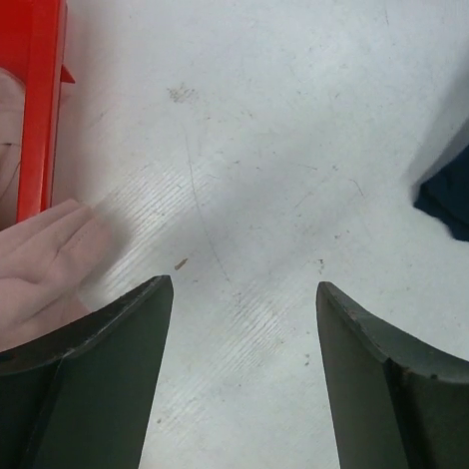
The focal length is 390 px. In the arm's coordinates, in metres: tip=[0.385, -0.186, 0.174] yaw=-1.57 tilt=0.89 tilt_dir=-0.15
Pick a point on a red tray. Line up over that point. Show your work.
Red tray: pixel (16, 35)
Spot straight below the gripper: (213, 264)
Error right in the image ~ -0.139 m
Error up in the image ~ 0.159 m
Image right, in the arm's axes = (cos(yaw), sin(yaw)) = (cos(-1.57), sin(-1.57)) = (0.001, -1.000)
Image up, in the arm's axes = (-sin(yaw), cos(yaw)) = (1.000, 0.001)
Move = error right * image right + error up * image up = -0.139 * (0.001, -1.000) + 0.159 * (1.000, 0.001) = (0.159, 0.139) m
Target = tip + move = (0.385, -0.186) + (0.159, 0.139) = (0.544, -0.047) m
Length of the move = sqrt(0.159**2 + 0.139**2) = 0.211 m
Lined up before the move (within 0.02 m)? 0.211 >= 0.02, so no
